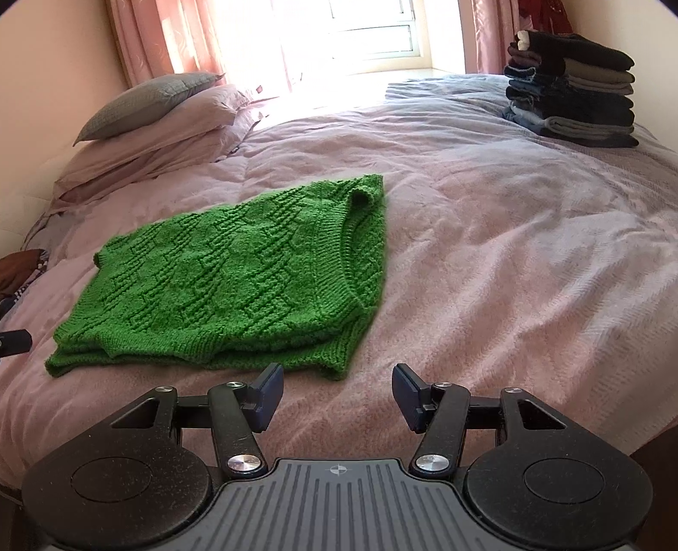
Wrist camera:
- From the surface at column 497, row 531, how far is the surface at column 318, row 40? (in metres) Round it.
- about 2.93 m
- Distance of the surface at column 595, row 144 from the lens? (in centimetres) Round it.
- about 52 cm
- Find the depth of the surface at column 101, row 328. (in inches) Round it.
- about 10 in
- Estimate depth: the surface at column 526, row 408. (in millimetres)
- about 75 mm
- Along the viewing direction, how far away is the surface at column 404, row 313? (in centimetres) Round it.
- about 25 cm
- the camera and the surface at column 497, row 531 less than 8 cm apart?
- yep
